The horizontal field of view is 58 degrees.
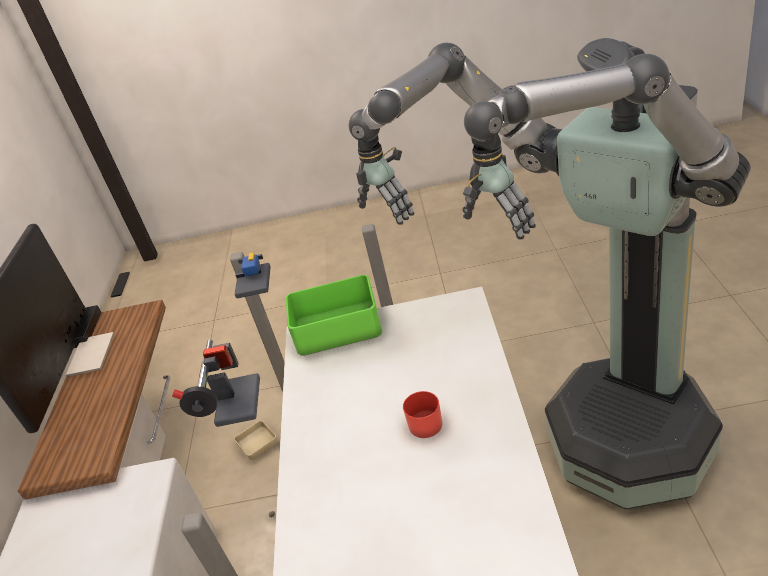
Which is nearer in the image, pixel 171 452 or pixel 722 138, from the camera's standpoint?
pixel 722 138

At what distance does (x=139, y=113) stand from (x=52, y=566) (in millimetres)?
2612

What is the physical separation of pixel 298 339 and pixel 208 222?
8.383ft

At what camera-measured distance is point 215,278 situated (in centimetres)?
395.6

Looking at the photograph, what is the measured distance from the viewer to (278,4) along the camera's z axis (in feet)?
11.91

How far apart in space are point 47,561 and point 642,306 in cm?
196.4

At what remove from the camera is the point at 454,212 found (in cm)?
402.1

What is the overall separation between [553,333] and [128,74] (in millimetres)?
2631

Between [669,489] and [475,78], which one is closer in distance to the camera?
[475,78]

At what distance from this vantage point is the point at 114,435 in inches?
94.02

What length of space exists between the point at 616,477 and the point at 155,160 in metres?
3.11

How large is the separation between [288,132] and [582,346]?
2.11 metres

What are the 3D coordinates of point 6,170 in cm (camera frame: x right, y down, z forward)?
(-176.8, -55.0, 325.7)

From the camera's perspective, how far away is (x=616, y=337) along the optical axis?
230.8 centimetres

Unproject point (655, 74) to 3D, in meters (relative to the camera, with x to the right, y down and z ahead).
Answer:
(0.540, -0.425, 1.385)

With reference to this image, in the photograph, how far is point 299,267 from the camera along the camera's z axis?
387.7 centimetres

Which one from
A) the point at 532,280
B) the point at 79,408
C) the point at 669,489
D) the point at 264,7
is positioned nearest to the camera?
the point at 669,489

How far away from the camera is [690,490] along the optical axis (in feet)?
7.30

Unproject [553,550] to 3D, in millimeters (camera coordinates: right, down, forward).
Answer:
(343, 531, 1408)

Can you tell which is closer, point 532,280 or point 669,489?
point 669,489

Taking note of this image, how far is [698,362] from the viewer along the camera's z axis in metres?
2.76

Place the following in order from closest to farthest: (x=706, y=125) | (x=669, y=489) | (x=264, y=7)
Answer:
(x=706, y=125) < (x=669, y=489) < (x=264, y=7)

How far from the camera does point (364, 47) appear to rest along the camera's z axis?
3.79 metres
